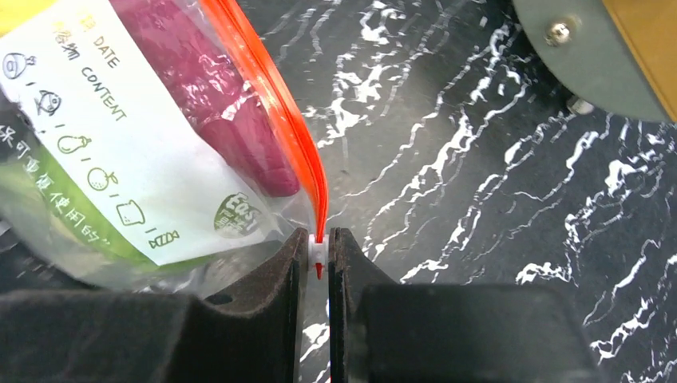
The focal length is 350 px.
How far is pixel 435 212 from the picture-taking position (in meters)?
0.334

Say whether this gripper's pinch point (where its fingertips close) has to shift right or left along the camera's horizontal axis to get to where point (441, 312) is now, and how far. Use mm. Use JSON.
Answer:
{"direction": "right", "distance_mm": 18}

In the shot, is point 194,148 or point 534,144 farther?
point 534,144

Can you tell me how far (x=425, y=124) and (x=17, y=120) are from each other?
28.9 centimetres

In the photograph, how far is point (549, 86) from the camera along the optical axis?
355 mm

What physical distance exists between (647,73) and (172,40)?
324mm

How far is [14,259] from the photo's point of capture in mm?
270

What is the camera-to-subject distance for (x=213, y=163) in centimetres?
13.5

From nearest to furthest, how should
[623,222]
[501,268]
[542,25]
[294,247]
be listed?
[294,247] < [542,25] < [501,268] < [623,222]

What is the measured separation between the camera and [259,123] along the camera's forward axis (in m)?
0.135

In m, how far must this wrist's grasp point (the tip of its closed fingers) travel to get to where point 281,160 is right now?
0.036

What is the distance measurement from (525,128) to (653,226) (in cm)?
19.3

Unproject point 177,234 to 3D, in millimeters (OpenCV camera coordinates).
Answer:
(-66, 16, 141)

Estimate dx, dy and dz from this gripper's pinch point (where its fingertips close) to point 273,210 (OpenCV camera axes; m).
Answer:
(-0.022, -0.010, 0.009)

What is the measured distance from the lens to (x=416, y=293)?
3.4cm

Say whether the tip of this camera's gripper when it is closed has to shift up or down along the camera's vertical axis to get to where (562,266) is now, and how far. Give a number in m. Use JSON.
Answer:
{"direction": "down", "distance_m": 0.058}

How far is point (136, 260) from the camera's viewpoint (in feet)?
0.468

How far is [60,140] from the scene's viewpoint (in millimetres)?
127

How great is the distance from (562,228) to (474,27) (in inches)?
8.87

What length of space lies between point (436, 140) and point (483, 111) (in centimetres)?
5.9

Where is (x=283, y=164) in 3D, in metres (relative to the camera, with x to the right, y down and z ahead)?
(-0.023, -0.012, 0.141)

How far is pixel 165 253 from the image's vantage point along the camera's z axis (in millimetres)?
142

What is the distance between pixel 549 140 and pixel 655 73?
0.108 meters

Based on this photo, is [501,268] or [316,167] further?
[501,268]

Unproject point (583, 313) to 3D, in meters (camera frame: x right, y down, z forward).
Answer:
(0.261, 0.126, 0.366)

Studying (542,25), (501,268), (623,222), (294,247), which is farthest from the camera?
(623,222)

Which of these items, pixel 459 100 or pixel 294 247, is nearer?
pixel 294 247
